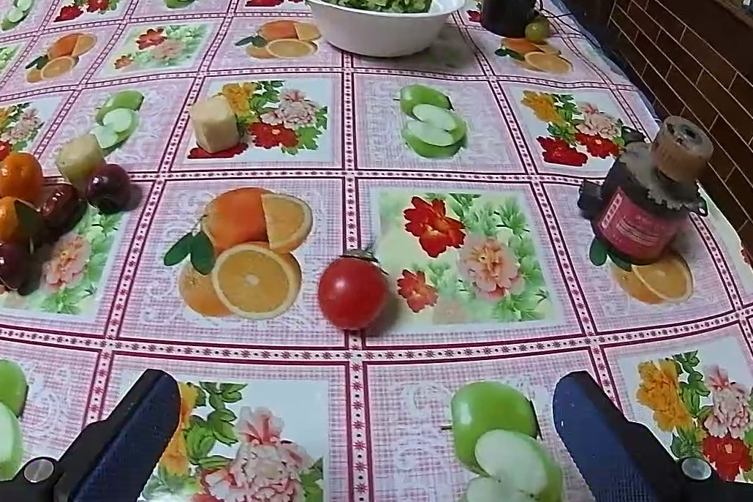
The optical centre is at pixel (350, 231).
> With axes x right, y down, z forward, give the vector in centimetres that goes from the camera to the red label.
(16.2, -0.7, 23.0)
